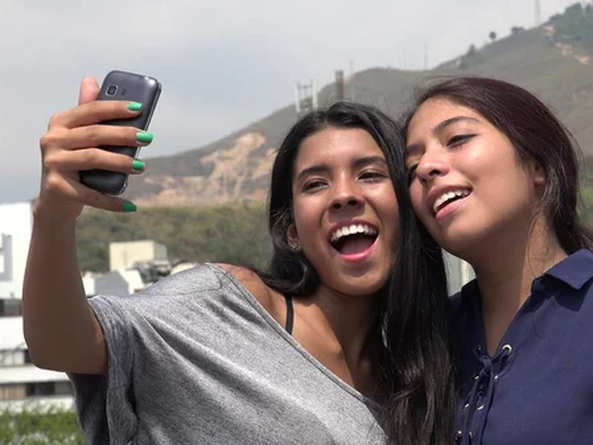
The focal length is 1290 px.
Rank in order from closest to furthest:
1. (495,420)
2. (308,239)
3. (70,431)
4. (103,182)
1. (103,182)
2. (495,420)
3. (308,239)
4. (70,431)

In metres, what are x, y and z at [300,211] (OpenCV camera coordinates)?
(0.01, -0.03, 3.86)

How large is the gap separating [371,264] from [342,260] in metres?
0.09

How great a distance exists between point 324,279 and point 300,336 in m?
0.23

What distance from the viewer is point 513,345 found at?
3391mm

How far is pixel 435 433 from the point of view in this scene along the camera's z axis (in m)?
3.54

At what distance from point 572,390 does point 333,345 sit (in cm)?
89

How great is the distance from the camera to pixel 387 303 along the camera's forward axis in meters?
3.88

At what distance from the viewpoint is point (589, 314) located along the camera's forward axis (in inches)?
126

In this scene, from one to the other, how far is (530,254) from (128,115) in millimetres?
1308

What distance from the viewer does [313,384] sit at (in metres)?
3.53

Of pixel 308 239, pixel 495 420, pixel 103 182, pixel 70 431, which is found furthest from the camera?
pixel 70 431

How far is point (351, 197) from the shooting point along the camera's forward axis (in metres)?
3.75

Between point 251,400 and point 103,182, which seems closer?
point 103,182

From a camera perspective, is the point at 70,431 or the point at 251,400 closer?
the point at 251,400

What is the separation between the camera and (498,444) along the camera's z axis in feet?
10.5

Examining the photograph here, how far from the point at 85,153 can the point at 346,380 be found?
138 centimetres

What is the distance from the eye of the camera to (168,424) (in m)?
3.37

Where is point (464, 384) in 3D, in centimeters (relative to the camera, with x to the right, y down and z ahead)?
(47, 45, 360)

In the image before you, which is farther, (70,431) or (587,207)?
(70,431)

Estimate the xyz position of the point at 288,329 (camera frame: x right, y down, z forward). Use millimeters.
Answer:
(-23, 308, 3710)

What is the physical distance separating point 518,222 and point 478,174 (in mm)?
180

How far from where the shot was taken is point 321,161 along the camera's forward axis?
12.7ft
